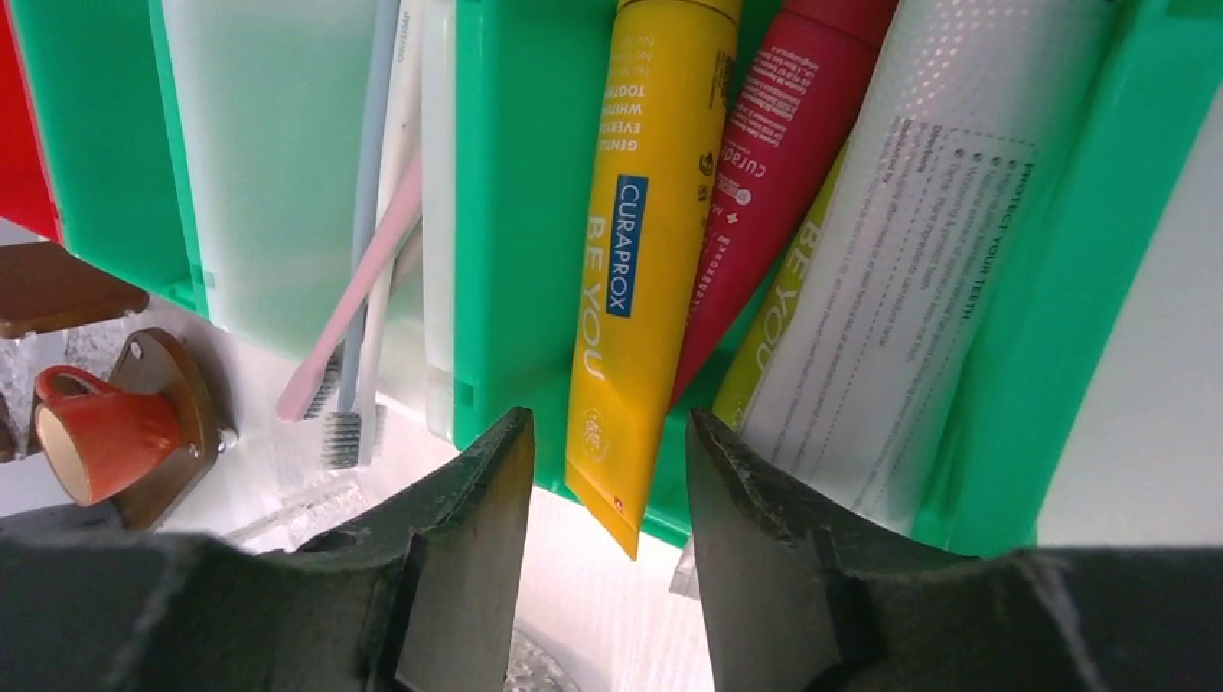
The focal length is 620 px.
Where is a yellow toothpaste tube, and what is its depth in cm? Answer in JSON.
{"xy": [672, 35], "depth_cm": 13.4}
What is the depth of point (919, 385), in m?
0.11
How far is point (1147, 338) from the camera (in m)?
0.14
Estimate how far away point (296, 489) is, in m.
0.39
